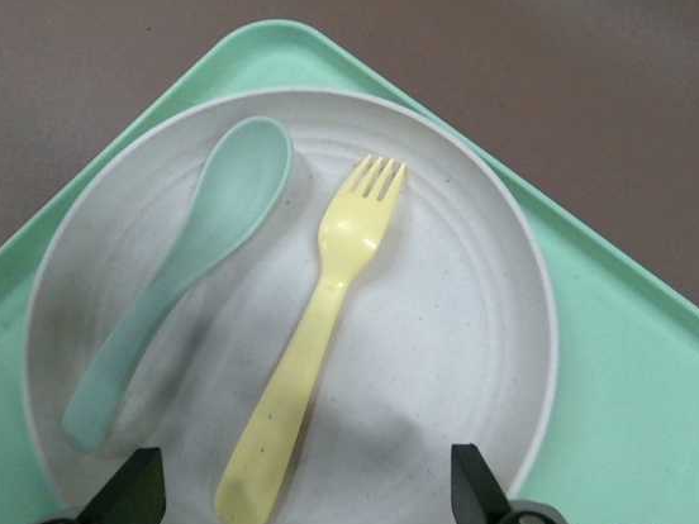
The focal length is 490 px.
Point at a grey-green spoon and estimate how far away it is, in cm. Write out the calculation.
Pixel: (180, 281)
Opposite edges: (85, 449), (275, 122)
Apparent size = sqrt((275 - 85)^2 + (449 - 122)^2) = 378 px
Real size ≈ 14.5 cm
Distance from the camera = focal length * real size / apparent size = 490 * 14.5 / 378 = 18.8 cm
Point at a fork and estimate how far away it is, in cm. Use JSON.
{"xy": [314, 343], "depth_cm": 19.1}
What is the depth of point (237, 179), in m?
0.20
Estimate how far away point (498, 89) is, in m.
0.23
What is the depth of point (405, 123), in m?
0.20
